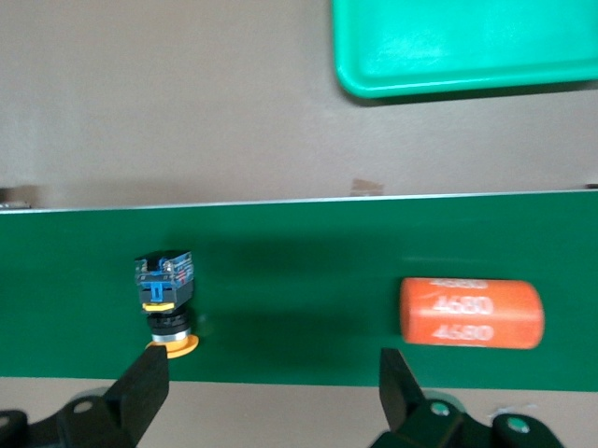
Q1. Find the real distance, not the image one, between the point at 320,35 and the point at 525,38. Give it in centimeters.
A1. Around 17.3 cm.

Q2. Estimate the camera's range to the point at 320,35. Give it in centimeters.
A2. Around 32.1 cm.

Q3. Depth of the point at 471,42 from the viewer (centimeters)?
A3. Around 30.6 cm.

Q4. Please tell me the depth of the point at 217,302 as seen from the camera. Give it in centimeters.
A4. Around 29.1 cm.

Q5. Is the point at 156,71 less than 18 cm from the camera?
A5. No.

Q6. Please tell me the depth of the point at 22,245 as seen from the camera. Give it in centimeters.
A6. Around 30.2 cm.

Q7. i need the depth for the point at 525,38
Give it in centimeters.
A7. Around 30.1 cm.

